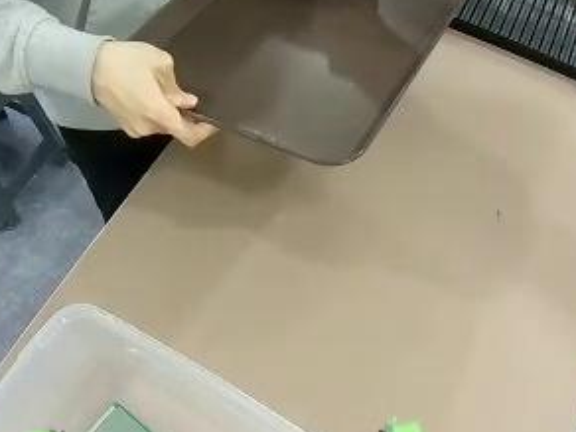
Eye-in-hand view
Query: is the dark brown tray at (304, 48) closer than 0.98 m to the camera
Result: Yes
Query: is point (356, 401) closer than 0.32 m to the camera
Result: No
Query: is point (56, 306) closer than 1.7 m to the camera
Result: Yes
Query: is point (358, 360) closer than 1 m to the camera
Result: Yes
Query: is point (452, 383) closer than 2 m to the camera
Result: Yes
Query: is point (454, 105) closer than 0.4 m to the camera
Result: No
